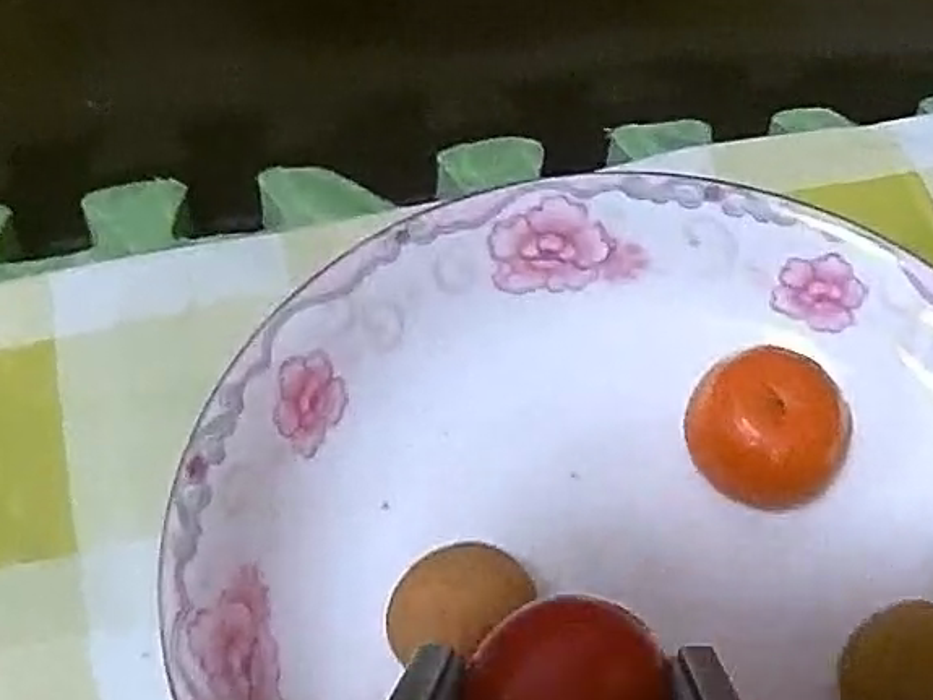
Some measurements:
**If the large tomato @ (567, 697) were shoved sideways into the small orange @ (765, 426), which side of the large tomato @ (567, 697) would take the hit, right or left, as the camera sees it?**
right

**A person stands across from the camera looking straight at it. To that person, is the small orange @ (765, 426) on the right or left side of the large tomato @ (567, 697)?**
left

